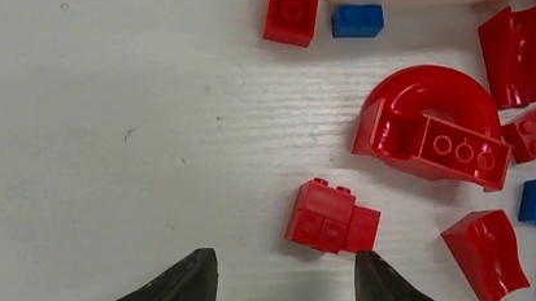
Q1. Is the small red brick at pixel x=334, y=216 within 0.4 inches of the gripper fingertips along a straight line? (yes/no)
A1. no

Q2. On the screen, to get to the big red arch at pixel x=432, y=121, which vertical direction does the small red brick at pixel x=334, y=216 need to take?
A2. up

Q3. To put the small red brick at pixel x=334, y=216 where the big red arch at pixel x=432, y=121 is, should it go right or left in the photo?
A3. right

